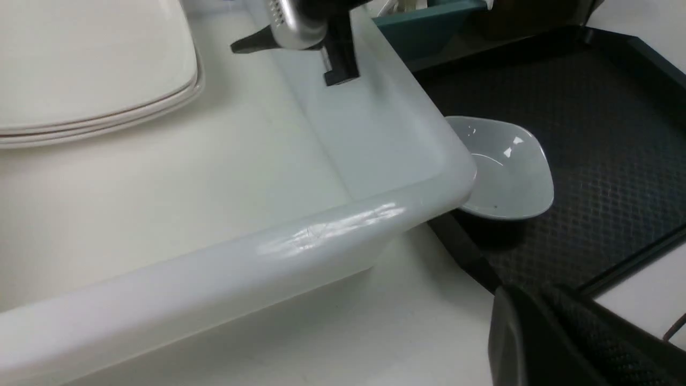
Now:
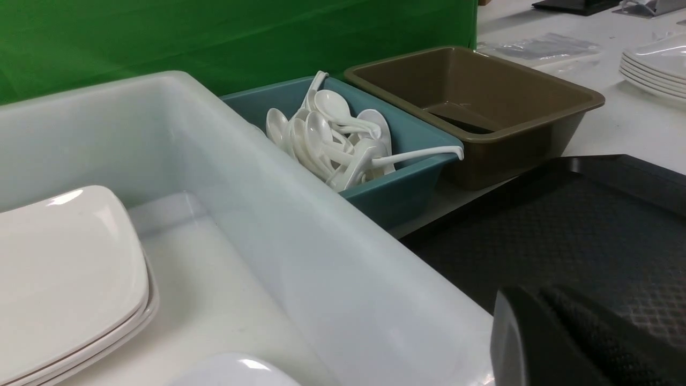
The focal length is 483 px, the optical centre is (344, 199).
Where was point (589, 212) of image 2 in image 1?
[584, 83]
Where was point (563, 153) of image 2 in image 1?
[583, 22]
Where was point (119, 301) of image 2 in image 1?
[174, 74]
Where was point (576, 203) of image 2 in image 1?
[577, 73]
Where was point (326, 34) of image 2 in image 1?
out of view
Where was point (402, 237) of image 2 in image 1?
[416, 70]
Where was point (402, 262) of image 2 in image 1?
[416, 94]
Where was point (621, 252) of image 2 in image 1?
[595, 124]
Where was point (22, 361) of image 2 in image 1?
[97, 105]
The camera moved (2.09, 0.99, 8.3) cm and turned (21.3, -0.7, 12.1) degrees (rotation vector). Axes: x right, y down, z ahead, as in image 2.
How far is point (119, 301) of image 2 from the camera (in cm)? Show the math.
Match in image 1: (174, 74)
Lens distortion: small
Without the rotation = (174, 74) rotated by (-21.3, 0.7, -12.1) degrees = (179, 292)
Shift in x = 179 - 119 = 60 px
Pixels from centre = 179 - 344 = -165 px
Depth = (focal length × move right - pixels from centre × move ahead) / shift = (483 × 2.09 - (-165) × 8.3) / 60 = (1009.47 - (-1369.5)) / 60 = 2378.97 / 60 = 39.6 cm
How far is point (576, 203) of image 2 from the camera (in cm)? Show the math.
Match in image 1: (577, 73)
Lens distortion: small
Without the rotation = (577, 73) rotated by (-21.3, 0.7, -12.1) degrees = (562, 209)
Shift in x = 562 - 576 = -14 px
Pixels from centre = 562 - 344 = 218 px
Depth = (focal length × move right - pixels from centre × move ahead) / shift = (483 × 2.09 - 218 × 8.3) / (-14) = (1009.47 - 1809.4) / (-14) = -799.93 / (-14) = 57.1 cm
